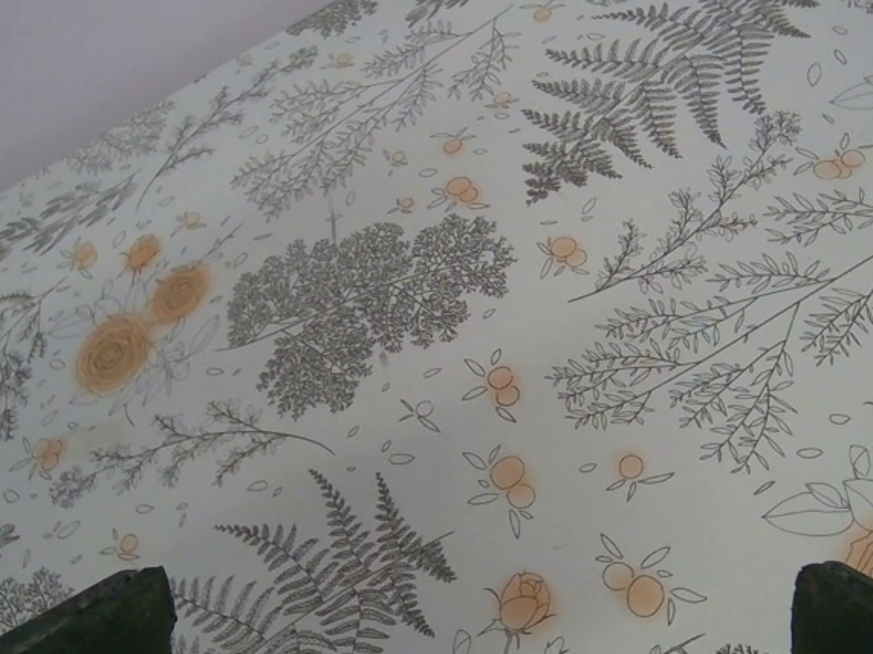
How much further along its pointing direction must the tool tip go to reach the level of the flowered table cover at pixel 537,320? 17.0cm
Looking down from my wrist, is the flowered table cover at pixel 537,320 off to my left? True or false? False
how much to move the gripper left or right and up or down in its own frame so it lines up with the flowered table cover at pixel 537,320 Right by 2.4cm, then down by 2.2cm
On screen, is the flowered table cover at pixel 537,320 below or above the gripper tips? Above
